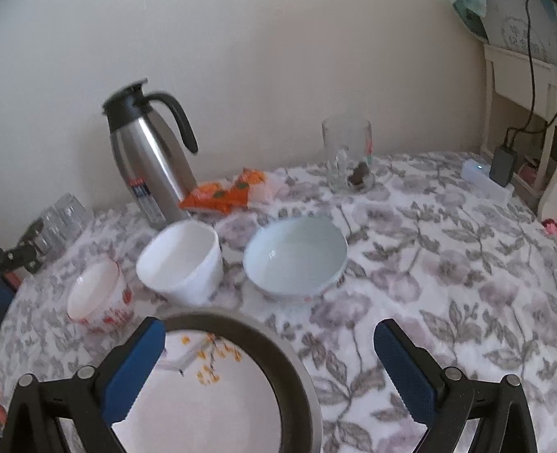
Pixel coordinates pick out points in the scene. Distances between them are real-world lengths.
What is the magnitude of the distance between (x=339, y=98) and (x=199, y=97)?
0.953 ft

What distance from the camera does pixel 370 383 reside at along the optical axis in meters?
0.191

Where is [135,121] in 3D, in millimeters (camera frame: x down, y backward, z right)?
(-179, -341, -233)

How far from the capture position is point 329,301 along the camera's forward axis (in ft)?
0.890

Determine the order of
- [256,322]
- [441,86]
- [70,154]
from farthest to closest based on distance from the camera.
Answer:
[70,154] > [441,86] > [256,322]

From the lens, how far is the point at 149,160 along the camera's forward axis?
0.375 metres

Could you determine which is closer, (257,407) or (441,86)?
(257,407)

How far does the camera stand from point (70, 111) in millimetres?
433

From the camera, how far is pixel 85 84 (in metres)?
0.401

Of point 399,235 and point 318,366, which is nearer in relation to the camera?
point 318,366

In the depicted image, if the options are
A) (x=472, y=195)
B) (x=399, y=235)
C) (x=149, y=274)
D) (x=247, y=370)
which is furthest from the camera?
(x=472, y=195)

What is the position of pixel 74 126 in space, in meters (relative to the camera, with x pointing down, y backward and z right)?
(-0.279, -0.462, -0.533)

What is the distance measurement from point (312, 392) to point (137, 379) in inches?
5.07

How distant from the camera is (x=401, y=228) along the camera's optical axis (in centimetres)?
33.1

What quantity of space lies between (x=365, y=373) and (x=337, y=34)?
0.550 metres

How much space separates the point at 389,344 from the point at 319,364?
16.0 centimetres

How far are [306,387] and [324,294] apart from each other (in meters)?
0.134

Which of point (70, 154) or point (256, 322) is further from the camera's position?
point (70, 154)

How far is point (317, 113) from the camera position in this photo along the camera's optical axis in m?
0.487

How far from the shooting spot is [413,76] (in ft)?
1.360

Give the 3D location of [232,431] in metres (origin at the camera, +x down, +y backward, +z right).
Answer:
(0.171, -0.155, -0.036)

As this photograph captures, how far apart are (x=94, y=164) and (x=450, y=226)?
0.805 meters

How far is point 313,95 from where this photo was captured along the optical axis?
0.464 metres
